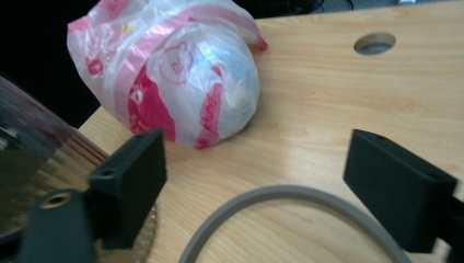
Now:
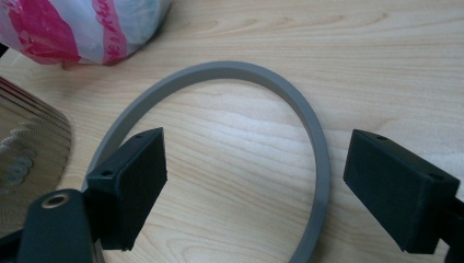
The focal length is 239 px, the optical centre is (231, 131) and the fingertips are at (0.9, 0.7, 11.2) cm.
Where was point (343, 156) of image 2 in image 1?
out of view
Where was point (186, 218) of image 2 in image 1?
out of view
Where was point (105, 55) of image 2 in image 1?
[196, 143]
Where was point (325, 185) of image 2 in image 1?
out of view
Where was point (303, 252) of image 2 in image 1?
out of view
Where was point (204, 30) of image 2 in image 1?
[292, 136]
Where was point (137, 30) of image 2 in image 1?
[230, 129]
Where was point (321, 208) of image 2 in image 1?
out of view
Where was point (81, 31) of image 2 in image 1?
[182, 126]
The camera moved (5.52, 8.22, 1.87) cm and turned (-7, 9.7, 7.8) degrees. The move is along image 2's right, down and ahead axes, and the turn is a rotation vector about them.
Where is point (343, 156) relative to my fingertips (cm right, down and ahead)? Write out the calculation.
In image 1: out of view, so can't triangulate
Depth by eye ≈ 15.7 cm
Right of the camera = (x - centre x) * depth / focal length = (343 - 231) * 15.7 / 239 = 7.4 cm
Down from the camera = (y - centre y) * depth / focal length = (156 - 131) * 15.7 / 239 = 1.6 cm
Offset = (right, down, depth) - fingertips = (7.4, 1.6, 15.7) - (0.9, 0.7, 11.2) = (6.5, 0.9, 4.5) cm
Would closing now pinch that exact spot? no
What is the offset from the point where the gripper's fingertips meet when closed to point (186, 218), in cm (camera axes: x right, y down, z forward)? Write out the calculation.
In image 1: out of view, so can't triangulate
Depth by eye ≈ 17.8 cm
Right of the camera = (x - centre x) * depth / focal length = (186 - 231) * 17.8 / 239 = -3.4 cm
Down from the camera = (y - centre y) * depth / focal length = (218 - 131) * 17.8 / 239 = 6.5 cm
Offset = (right, down, depth) - fingertips = (-3.4, 6.5, 17.8) - (0.9, 0.7, 11.2) = (-4.3, 5.8, 6.6) cm
Would closing now pinch that exact spot? no
